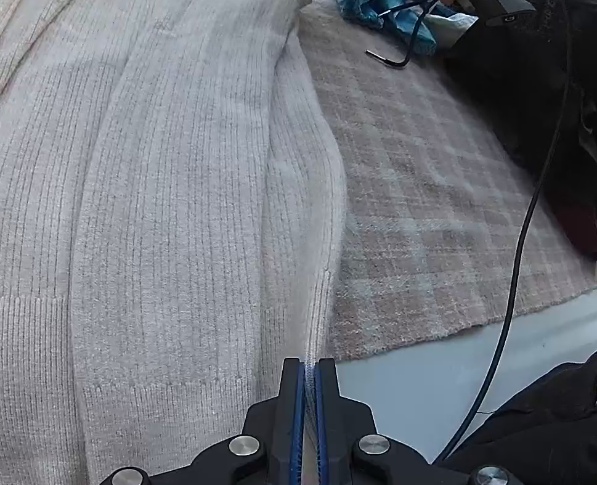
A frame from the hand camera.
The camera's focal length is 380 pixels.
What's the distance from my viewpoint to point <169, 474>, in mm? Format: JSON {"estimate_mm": 67}
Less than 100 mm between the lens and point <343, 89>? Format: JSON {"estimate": false}
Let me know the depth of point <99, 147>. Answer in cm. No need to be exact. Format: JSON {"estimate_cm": 14}
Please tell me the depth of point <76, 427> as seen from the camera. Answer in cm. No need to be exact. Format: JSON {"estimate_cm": 10}
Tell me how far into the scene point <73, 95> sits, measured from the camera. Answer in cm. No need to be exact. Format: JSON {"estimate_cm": 15}
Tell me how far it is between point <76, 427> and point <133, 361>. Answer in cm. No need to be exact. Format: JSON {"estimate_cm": 3}
